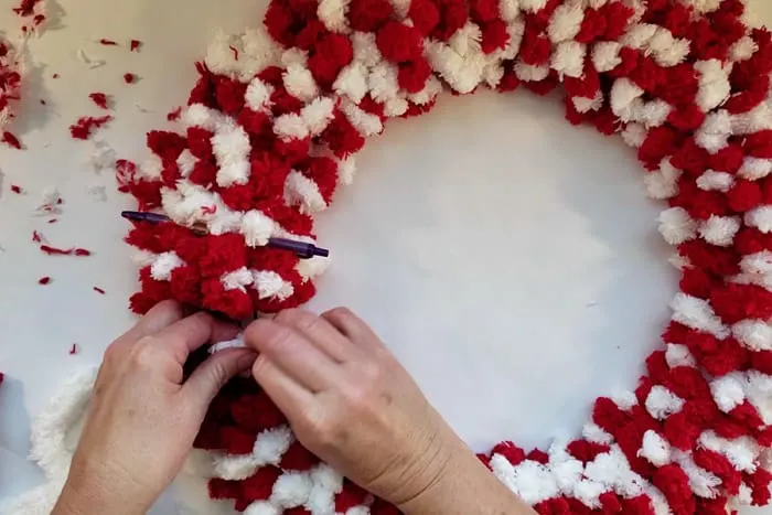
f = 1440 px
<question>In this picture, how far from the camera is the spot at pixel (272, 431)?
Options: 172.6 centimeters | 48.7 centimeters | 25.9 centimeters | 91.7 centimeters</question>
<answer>91.7 centimeters</answer>
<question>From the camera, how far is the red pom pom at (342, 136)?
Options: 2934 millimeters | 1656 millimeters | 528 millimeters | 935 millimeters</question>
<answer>935 millimeters</answer>
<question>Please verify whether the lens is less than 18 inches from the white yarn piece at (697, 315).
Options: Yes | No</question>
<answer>No</answer>
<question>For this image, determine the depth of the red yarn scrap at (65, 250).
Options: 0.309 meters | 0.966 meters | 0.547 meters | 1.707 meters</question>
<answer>0.966 meters</answer>
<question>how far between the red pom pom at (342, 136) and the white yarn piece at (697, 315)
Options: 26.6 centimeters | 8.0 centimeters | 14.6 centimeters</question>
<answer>26.6 centimeters</answer>
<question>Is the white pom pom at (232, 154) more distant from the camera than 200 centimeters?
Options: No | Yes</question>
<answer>No</answer>
